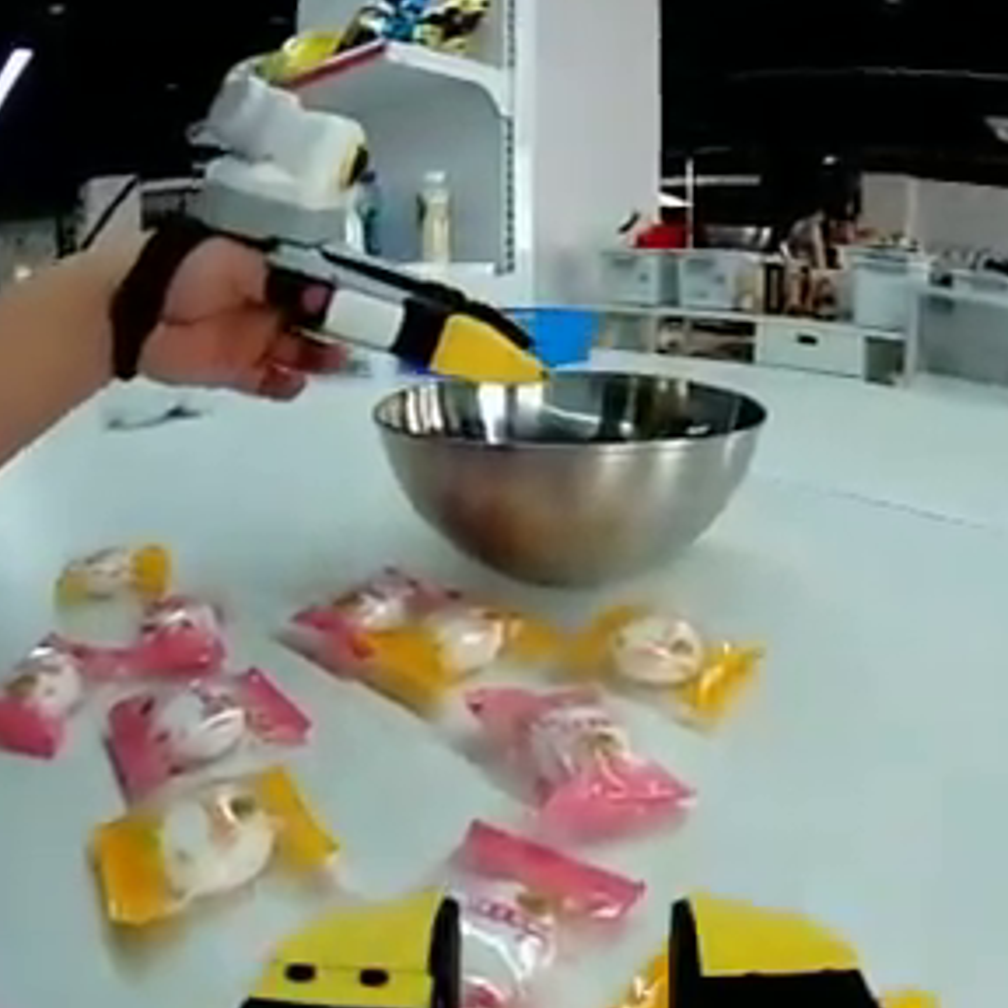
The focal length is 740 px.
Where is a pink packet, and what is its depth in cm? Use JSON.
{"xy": [593, 789], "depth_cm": 21.2}
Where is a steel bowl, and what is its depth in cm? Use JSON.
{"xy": [572, 481], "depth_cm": 29.7}
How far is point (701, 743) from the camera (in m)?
0.252
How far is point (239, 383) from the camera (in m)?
0.352
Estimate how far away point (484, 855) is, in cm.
19.2
